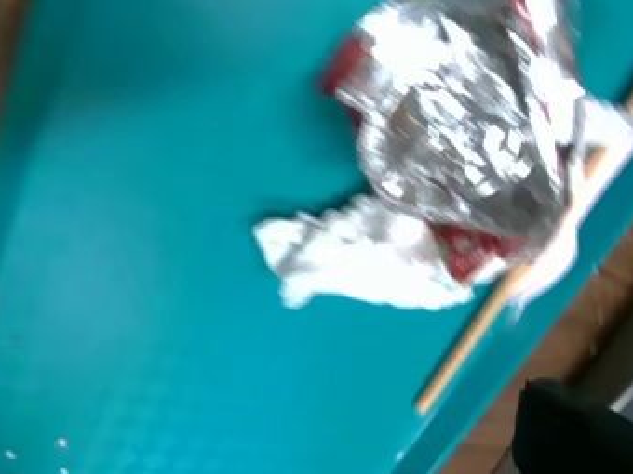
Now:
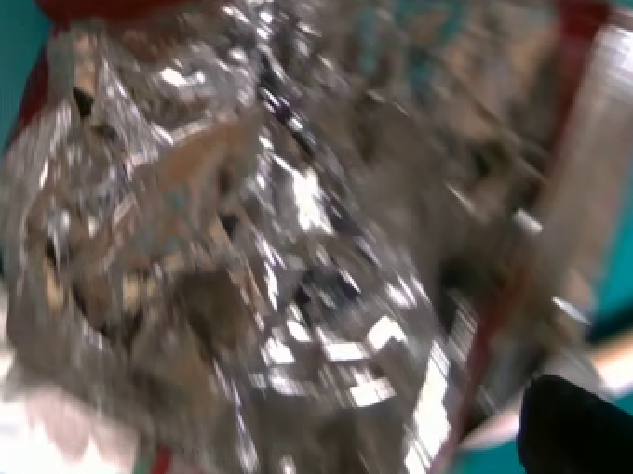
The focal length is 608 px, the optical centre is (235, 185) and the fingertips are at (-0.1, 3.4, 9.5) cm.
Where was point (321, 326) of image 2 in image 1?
[485, 152]
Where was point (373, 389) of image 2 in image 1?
[525, 166]
